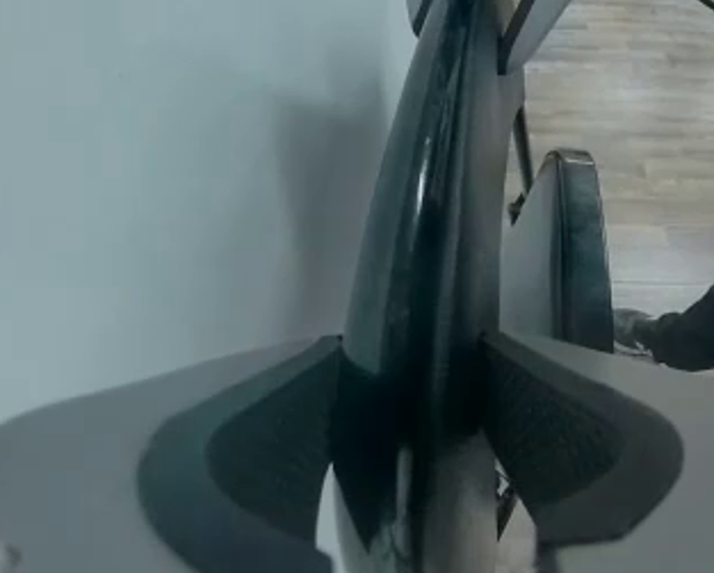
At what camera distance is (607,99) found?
1.022 m

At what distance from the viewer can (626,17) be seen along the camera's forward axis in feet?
3.622

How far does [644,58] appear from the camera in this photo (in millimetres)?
1008

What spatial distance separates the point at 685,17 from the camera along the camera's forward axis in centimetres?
96.8

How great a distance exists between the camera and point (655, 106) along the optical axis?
3.076 ft

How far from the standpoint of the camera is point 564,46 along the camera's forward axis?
3.851 feet

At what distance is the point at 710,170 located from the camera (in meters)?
0.804

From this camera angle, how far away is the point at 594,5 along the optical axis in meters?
1.197

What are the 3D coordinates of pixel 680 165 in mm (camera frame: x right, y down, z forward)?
(1137, -338, 852)

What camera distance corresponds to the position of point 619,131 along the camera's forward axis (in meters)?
0.971
